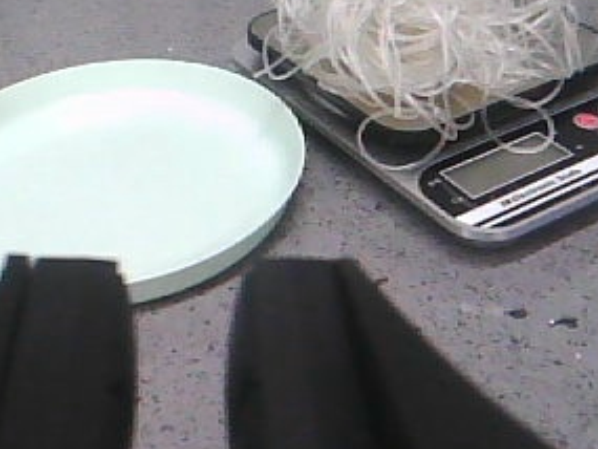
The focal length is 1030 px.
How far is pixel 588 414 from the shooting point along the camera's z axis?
369mm

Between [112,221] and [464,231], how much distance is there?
0.501ft

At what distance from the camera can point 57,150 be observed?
507 millimetres

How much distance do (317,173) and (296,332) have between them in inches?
15.17

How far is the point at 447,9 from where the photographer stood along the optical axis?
0.44 metres

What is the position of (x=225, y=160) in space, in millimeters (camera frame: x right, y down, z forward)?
(-35, -30, 491)

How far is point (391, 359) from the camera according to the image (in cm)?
9.2

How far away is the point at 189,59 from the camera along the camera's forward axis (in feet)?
1.92

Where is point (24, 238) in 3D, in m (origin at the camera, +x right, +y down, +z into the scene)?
(-0.121, 0.007, 0.451)

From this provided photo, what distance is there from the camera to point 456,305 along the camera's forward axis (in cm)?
41.1

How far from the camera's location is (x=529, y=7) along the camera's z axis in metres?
0.47

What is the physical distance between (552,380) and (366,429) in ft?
1.00

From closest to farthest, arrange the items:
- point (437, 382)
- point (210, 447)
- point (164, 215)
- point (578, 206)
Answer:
point (437, 382), point (210, 447), point (578, 206), point (164, 215)

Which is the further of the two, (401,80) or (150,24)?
(150,24)

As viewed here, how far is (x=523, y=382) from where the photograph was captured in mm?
380

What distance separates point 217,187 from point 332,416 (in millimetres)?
385

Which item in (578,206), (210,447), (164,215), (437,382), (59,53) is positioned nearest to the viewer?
(437,382)

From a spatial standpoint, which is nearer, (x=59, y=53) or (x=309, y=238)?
(x=309, y=238)

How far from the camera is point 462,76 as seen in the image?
1.483ft

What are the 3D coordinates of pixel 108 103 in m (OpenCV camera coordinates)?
(-0.100, -0.063, 0.533)

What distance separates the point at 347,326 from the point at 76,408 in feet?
0.09

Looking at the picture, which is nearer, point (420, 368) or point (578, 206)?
point (420, 368)

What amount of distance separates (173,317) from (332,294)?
1.009 ft
